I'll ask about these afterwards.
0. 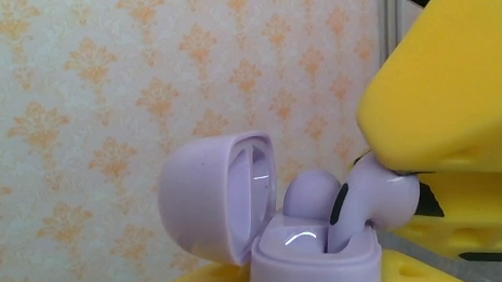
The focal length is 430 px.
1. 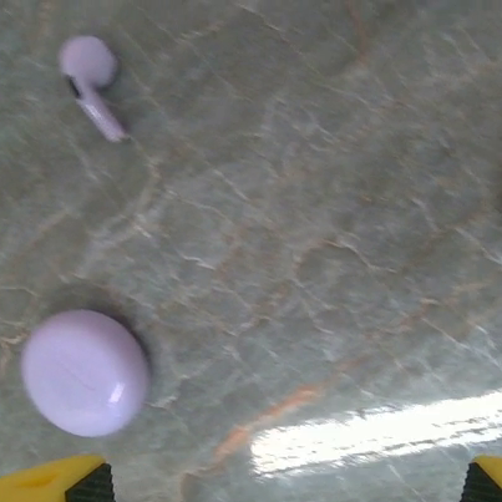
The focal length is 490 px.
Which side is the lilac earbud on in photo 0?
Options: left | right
right
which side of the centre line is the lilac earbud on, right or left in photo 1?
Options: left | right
left
